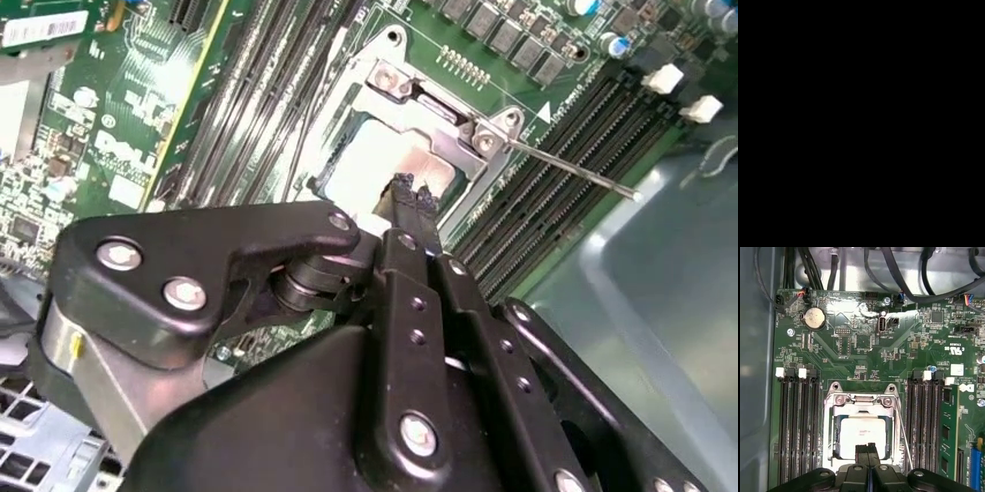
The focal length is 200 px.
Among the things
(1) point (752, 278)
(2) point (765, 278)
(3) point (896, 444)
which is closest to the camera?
(1) point (752, 278)

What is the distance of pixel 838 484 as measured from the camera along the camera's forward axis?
9.9 centimetres

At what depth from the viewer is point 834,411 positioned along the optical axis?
0.19 metres

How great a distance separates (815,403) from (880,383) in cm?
6.7

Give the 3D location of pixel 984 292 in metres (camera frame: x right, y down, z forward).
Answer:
(0.133, -0.084, 0.225)

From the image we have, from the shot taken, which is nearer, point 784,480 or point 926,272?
point 784,480

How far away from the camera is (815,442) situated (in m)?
0.20

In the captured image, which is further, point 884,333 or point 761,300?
point 884,333

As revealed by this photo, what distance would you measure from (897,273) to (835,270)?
0.288ft

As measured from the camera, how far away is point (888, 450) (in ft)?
0.65

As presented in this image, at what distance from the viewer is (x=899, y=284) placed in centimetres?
17.0

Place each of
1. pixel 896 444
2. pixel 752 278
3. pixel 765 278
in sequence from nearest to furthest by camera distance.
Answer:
pixel 752 278
pixel 765 278
pixel 896 444

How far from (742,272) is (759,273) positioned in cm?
1.9

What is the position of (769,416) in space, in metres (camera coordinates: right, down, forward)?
(-0.090, 0.046, 0.193)

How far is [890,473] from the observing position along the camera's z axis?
0.340 ft

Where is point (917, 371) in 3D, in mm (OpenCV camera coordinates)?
(51, 2, 190)

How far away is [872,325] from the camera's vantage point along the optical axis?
0.20 meters

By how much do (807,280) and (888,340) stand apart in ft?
0.36

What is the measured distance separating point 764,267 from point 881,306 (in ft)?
0.37

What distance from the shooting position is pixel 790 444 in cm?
19.3

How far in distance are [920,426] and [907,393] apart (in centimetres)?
3.4

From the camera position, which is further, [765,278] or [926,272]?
[926,272]

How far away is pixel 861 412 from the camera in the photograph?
0.19 m
